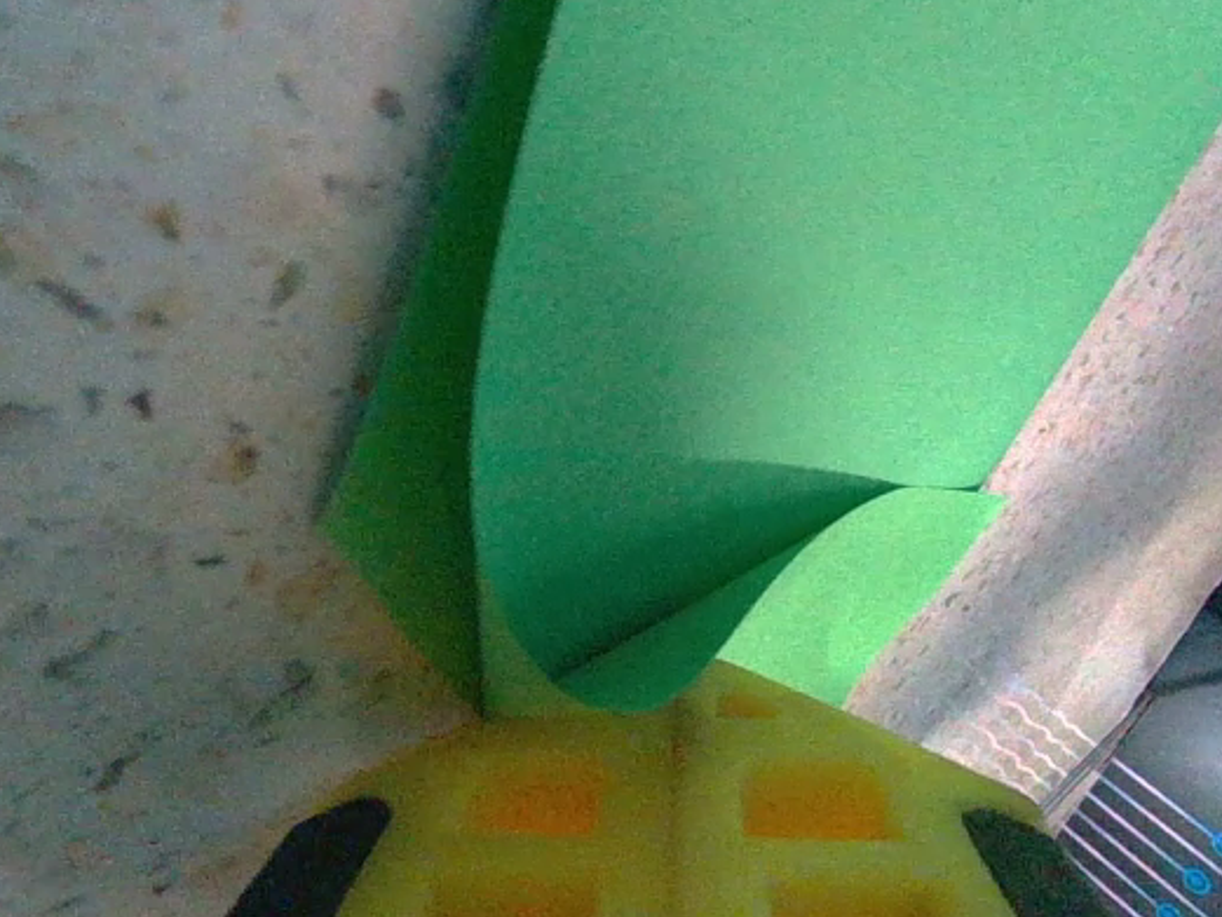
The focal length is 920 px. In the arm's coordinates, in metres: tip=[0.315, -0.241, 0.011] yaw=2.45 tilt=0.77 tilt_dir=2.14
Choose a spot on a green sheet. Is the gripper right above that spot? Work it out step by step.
Green sheet: pixel (876, 90)
Going straight down, the gripper lands at: (667, 703)
Error right in the image: about 0.018 m
Error up in the image: about 0.060 m
Image right, in the arm's axes = (cos(yaw), sin(yaw)) = (cos(2.45), sin(2.45)) = (-0.770, 0.638)
Image up, in the arm's axes = (-sin(yaw), cos(yaw)) = (-0.638, -0.770)
Move = error right * image right + error up * image up = 0.018 * (-0.770, 0.638) + 0.060 * (-0.638, -0.770) = (-0.052, -0.035) m
Goal = tip + move = (0.315, -0.241) + (-0.052, -0.035) = (0.263, -0.276) m
Length of the move = sqrt((-0.052)^2 + (-0.035)^2) = 0.063 m
Lined up (within 0.02 m)? 0.063 >= 0.02, so no
